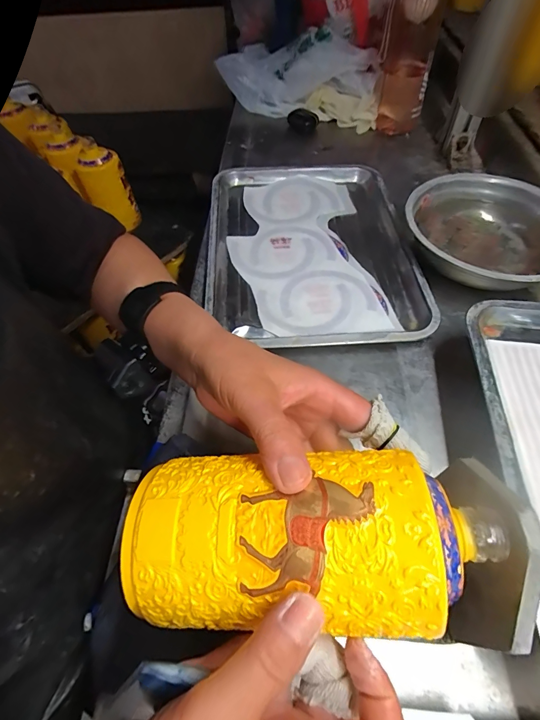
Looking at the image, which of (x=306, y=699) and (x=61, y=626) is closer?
(x=306, y=699)

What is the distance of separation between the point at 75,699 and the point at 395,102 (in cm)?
91.4

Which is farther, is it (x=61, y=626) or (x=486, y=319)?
(x=486, y=319)

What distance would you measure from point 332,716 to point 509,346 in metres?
0.31

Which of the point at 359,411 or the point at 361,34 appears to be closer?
the point at 359,411

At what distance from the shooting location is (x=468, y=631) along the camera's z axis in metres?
0.21

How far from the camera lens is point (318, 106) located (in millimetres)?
667

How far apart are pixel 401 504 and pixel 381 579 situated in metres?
0.03

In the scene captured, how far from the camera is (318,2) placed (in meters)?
0.65

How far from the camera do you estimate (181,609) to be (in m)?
0.17

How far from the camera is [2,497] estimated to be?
0.486ft

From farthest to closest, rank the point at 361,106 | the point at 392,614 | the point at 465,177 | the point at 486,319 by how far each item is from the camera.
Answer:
the point at 361,106, the point at 465,177, the point at 486,319, the point at 392,614

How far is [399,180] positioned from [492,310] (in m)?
0.33

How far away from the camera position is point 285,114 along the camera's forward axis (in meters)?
0.69

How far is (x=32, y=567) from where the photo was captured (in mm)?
187

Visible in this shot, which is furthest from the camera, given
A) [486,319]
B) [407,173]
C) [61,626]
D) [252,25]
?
[252,25]

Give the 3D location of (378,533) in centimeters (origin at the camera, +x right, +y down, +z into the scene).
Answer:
(4.8, 7.6, 15.6)

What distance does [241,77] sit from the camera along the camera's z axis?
26.82 inches

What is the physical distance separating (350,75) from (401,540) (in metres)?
0.77

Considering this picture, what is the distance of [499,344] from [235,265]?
0.30 metres

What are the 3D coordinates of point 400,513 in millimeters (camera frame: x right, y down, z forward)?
(58, 69, 158)

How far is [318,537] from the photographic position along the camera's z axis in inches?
6.23

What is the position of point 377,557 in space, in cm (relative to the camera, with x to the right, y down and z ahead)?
(4.6, 8.5, 15.2)
